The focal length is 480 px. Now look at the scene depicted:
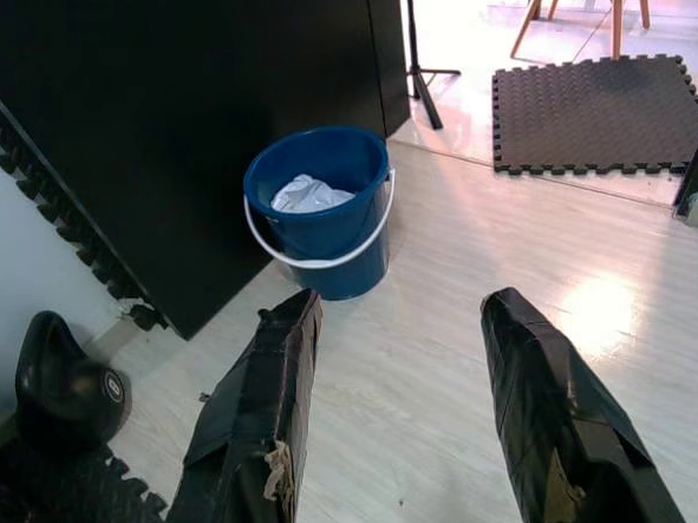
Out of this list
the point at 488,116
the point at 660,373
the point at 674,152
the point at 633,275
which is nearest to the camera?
the point at 660,373

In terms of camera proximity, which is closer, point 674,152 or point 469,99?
point 674,152

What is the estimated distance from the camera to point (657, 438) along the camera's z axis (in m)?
0.704

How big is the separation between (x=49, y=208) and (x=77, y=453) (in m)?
0.432

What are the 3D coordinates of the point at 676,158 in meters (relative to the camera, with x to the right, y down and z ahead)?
(0.727, -0.229, 1.057)

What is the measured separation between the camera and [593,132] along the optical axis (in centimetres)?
116.6

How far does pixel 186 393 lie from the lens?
2.989ft

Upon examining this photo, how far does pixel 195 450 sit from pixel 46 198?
880mm

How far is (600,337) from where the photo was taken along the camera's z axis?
824mm

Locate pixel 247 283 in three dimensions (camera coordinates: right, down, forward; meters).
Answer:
(-0.223, 0.048, 1.063)

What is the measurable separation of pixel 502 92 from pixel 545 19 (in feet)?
1.680

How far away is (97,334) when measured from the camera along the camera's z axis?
967 millimetres

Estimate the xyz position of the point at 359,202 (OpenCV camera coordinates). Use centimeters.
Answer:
(1.8, -9.9, 80.6)

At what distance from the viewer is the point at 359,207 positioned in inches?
32.00

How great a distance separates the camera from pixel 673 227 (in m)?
0.947

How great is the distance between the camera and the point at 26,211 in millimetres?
797

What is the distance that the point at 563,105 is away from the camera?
1.261 m

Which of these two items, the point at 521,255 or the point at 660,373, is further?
the point at 521,255

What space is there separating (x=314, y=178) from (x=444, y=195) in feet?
1.055

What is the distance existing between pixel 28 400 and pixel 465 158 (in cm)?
102.5

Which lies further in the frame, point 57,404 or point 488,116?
point 488,116

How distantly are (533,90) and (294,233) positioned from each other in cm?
90.3

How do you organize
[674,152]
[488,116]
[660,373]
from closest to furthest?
[660,373]
[674,152]
[488,116]
